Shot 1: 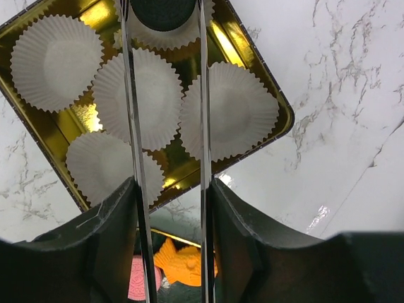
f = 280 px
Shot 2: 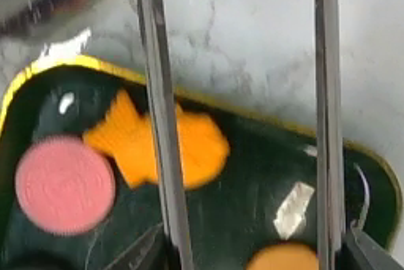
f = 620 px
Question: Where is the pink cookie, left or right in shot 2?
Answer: left

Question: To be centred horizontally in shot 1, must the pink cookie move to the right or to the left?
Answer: right

